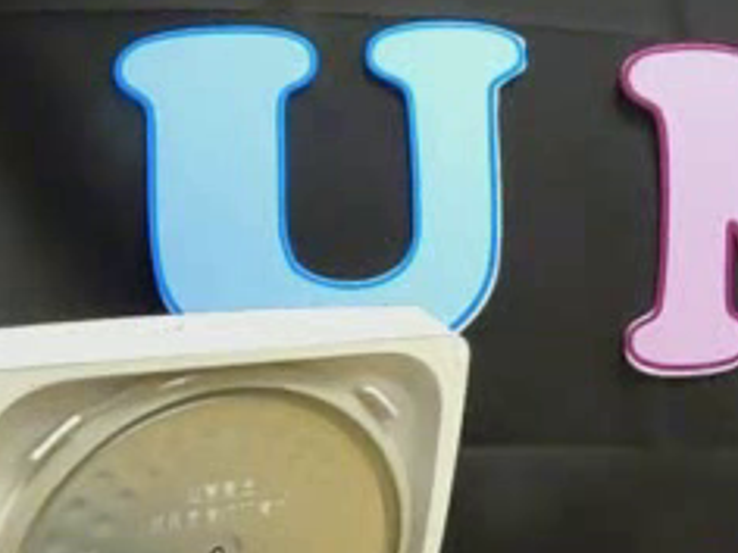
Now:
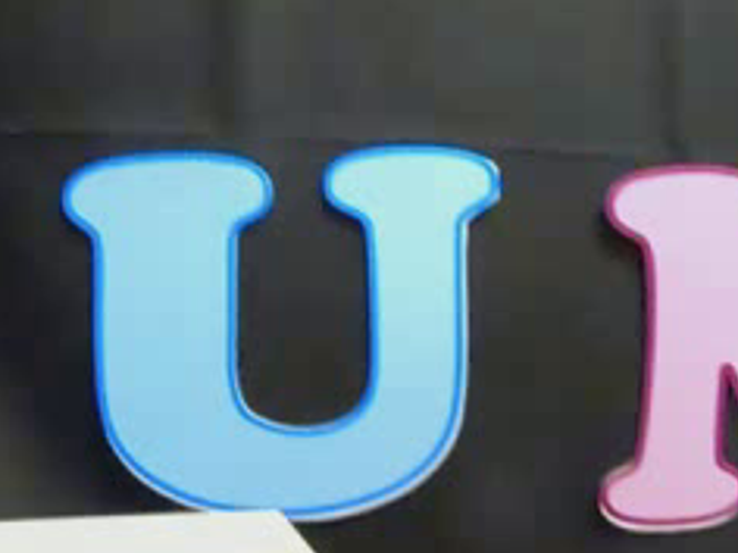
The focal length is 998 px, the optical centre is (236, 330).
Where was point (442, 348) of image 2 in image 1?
[479, 203]
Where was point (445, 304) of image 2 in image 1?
[481, 163]
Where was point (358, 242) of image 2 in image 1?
[398, 106]
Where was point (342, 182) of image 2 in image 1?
[383, 53]
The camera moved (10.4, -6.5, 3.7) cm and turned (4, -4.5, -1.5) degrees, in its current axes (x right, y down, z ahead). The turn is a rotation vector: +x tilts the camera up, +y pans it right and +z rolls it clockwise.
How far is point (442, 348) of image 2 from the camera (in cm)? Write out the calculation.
In image 1: (479, 203)
Lens distortion: too large to triangulate
Estimated depth ≈ 72.3 cm
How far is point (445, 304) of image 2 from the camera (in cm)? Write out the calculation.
In image 1: (481, 163)
Lens distortion: too large to triangulate
Estimated depth ≈ 72.3 cm
